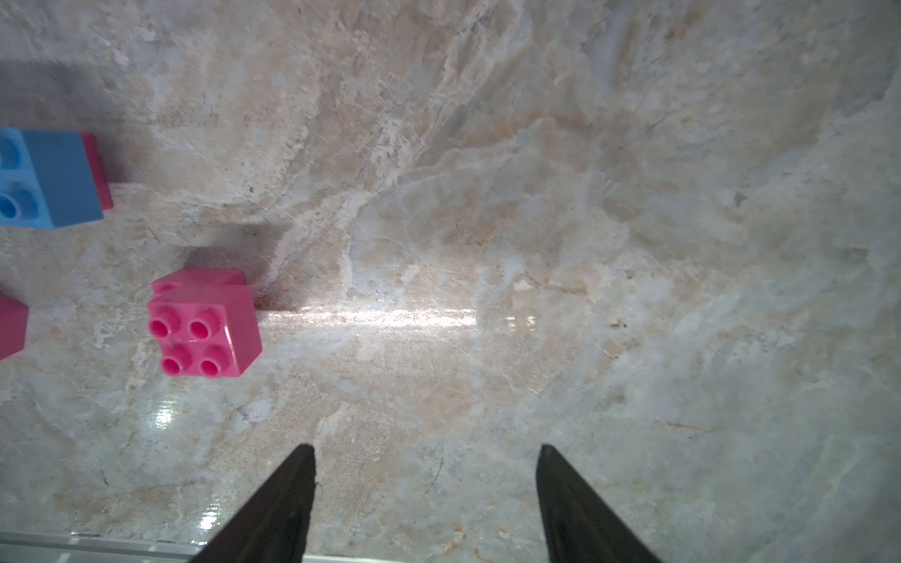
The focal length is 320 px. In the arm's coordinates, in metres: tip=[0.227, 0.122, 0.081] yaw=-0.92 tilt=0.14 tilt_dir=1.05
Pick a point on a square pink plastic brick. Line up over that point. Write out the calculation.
Square pink plastic brick: at (189, 276)
Spot straight below the gripper: (441, 337)
Gap right in the image ≈ -0.118 m
Gap up in the image ≈ 0.033 m
Image right, in the arm's axes = (cos(yaw), sin(yaw)) = (cos(-0.92), sin(-0.92)) = (0.606, -0.796)
Image up, in the arm's axes = (-sin(yaw), cos(yaw)) = (0.796, 0.606)
Move = gap right × image right + gap up × image up = -0.118 × (0.606, -0.796) + 0.033 × (0.796, 0.606) = (-0.045, 0.114) m
Target = tip + move = (0.227, 0.122) + (-0.045, 0.114) = (0.182, 0.236) m
Length of the move = √((-0.045)² + 0.114²) = 0.123 m
Lined up before moving (within 0.02 m)? 0.123 ≥ 0.02, so no
